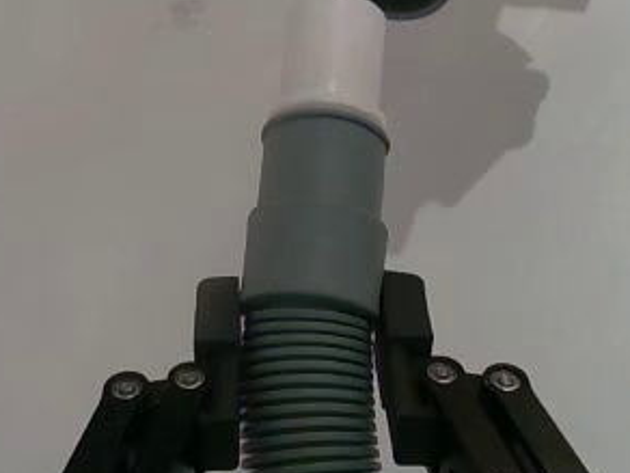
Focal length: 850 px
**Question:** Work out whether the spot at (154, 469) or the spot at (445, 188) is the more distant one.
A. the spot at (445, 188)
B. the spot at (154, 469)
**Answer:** A. the spot at (445, 188)

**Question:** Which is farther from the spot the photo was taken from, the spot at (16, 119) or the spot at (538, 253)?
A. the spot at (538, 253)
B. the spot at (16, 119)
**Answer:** B. the spot at (16, 119)

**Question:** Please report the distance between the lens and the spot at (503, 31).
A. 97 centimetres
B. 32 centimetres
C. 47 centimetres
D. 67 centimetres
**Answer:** B. 32 centimetres

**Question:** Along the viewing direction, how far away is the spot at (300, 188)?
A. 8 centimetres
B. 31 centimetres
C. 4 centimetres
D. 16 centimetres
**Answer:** D. 16 centimetres

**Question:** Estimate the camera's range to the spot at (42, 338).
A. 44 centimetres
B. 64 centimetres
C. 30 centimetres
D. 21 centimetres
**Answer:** C. 30 centimetres

